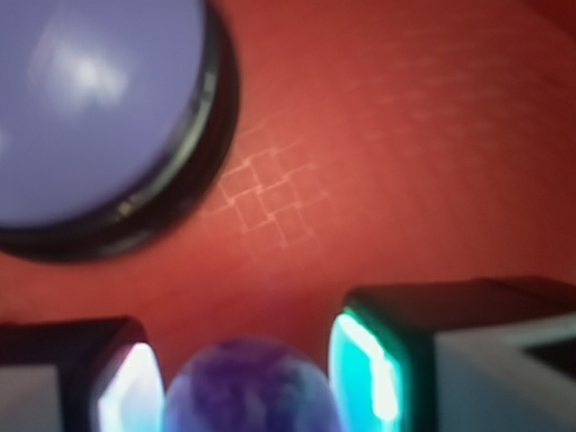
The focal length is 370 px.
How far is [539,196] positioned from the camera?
11.6 centimetres

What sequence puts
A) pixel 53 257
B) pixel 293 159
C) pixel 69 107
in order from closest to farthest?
pixel 69 107
pixel 53 257
pixel 293 159

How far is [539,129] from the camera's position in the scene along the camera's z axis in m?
0.12

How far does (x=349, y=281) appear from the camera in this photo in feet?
0.34

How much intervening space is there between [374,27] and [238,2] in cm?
4.1

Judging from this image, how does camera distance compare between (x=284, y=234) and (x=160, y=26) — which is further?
(x=284, y=234)

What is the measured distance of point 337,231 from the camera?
105 mm

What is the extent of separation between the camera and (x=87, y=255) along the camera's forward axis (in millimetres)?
85

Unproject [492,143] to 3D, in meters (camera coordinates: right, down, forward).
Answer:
(0.062, -0.022, 0.114)

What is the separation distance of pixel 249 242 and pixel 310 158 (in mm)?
29

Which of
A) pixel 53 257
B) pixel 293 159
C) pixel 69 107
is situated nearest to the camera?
pixel 69 107

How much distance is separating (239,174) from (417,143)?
0.174 ft

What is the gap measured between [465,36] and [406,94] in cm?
2.9

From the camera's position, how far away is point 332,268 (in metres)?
0.10

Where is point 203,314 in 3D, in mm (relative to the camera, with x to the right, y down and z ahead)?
(-23, 27, 97)

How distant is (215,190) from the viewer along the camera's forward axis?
0.325 ft

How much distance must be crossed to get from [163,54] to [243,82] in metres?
0.04

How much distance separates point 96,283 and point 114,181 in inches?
1.62

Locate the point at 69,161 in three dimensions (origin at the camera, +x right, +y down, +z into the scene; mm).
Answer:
(-40, -10, 63)

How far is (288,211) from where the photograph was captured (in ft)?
0.34

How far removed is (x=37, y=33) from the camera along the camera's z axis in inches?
2.36

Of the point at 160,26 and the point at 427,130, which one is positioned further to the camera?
the point at 427,130
